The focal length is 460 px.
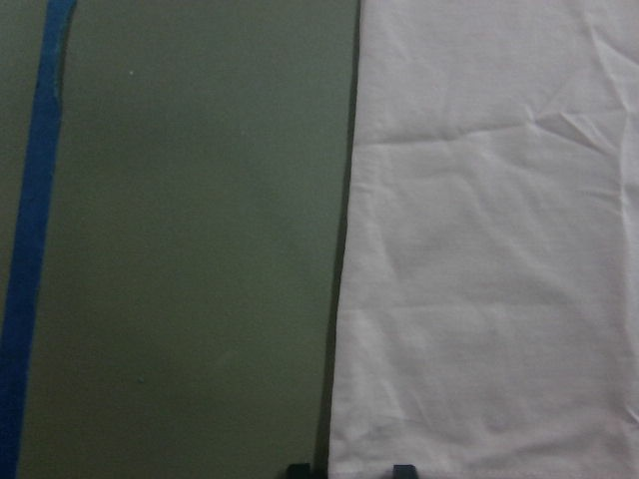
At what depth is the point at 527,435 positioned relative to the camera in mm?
165

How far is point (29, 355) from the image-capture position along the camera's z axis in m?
0.155

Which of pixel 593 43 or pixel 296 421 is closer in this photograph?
pixel 296 421

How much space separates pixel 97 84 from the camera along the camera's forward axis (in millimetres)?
170

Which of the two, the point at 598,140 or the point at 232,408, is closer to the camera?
the point at 232,408

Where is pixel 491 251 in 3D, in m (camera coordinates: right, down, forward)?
(0.064, 0.004, 0.173)

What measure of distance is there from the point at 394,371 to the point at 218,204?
0.087 m

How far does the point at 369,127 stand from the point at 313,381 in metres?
0.096

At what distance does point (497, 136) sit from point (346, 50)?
6.7 cm

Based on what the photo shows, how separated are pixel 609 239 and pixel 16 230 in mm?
217

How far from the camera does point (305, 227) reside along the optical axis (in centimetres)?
16.9

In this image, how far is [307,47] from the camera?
17.9cm

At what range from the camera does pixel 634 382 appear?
0.562 feet

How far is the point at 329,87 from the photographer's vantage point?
0.581ft

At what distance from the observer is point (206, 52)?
0.175 meters

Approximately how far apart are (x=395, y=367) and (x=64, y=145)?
14.2cm

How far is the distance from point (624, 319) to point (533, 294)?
37 millimetres

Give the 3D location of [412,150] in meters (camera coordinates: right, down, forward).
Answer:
(0.035, -0.035, 0.176)

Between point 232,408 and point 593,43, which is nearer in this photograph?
point 232,408

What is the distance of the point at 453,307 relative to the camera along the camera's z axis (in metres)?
0.169

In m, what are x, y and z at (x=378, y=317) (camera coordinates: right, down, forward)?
(0.021, 0.027, 0.166)
